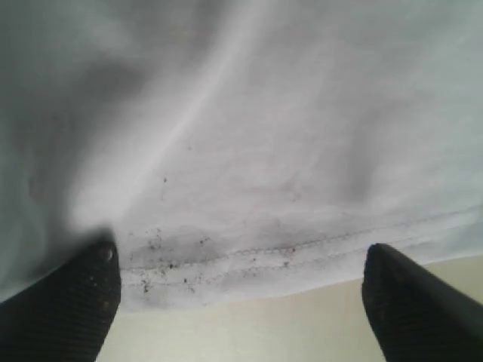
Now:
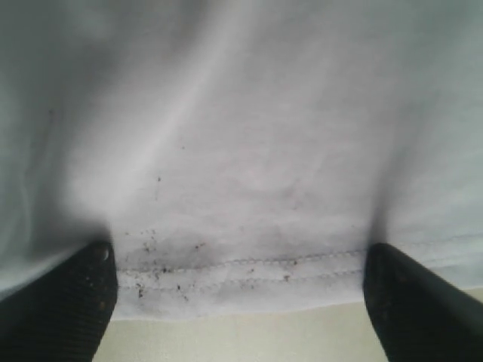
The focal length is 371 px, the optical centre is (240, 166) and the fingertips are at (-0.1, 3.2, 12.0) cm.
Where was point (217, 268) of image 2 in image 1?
[221, 260]
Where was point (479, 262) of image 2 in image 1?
[449, 237]
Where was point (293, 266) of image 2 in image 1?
[292, 253]
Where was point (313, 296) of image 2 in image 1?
[310, 278]
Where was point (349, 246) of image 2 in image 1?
[341, 232]
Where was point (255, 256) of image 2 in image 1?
[257, 246]
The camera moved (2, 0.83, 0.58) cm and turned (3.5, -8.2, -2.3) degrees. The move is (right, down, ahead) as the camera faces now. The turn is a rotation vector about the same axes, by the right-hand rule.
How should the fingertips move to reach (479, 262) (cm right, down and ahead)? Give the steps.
In image 1: (449, 237)
Lens distortion: small
Corrected for the turn = (449, 237) rotated by (-3.5, 8.2, 2.3) degrees = (526, 280)
Parallax in x = 526 − 479 = 47 px
Pixels from centre = 526 − 240 = 286 px
Depth = (focal length × move right − pixels from centre × move ahead) ÷ parallax = (371 × 2 − 286 × 0.58) ÷ 47 = (742 − 165.88) ÷ 47 = 576.12 ÷ 47 = 12.3 cm
Right of the camera = (x − centre x) × depth ÷ focal length = (479 − 240) × 12.3 ÷ 371 = 7.9 cm
Down from the camera = (y − centre y) × depth ÷ focal length = (262 − 166) × 12.3 ÷ 371 = 3.2 cm
Offset = (right, down, depth) − fingertips = (7.9, 3.2, 12.3) − (-0.1, 3.2, 12.0) = (8.0, 0.0, 0.3) cm
If I closed now, would that point be between the fingertips? no
